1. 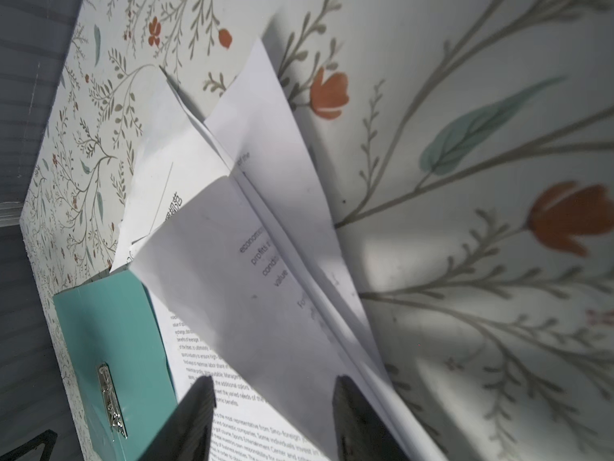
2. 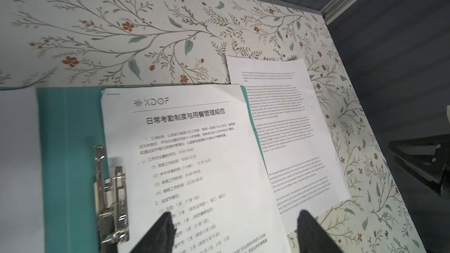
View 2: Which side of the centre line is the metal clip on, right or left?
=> left
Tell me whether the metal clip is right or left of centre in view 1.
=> left
